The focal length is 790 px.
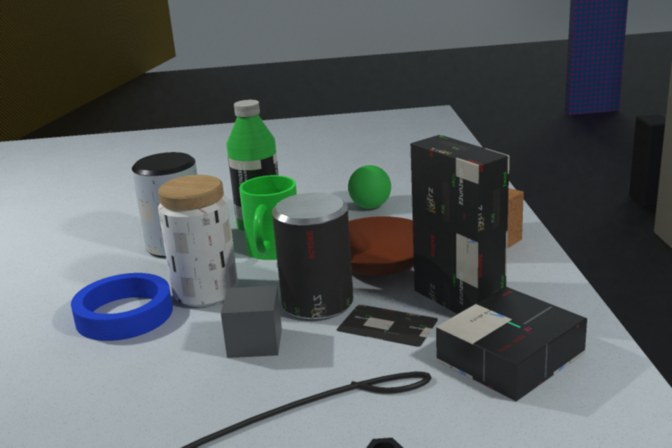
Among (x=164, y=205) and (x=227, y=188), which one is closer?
(x=164, y=205)

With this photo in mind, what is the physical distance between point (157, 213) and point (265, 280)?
15.4cm

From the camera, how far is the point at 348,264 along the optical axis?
781 mm

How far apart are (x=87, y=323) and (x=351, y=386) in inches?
10.90

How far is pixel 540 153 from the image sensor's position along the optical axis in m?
3.22

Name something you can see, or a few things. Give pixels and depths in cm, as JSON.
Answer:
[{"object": "cube", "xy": [251, 321], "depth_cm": 71.5}, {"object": "card", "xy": [388, 325], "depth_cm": 76.4}]

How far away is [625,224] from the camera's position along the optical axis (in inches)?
100.18

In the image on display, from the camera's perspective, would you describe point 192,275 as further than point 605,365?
Yes

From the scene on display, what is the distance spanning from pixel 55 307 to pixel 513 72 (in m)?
4.02

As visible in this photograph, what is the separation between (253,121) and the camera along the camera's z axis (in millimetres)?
952

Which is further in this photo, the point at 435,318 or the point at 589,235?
the point at 589,235

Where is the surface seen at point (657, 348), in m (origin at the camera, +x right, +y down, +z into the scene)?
(0.769, 0.299, 1.889)

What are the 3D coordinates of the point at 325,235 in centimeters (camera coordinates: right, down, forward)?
(-1.0, 1.1, 74.5)

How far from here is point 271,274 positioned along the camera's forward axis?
88.2cm

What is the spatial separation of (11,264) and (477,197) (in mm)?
576

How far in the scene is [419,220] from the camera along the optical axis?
78.3 cm

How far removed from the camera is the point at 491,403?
643 mm

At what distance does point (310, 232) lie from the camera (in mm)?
741
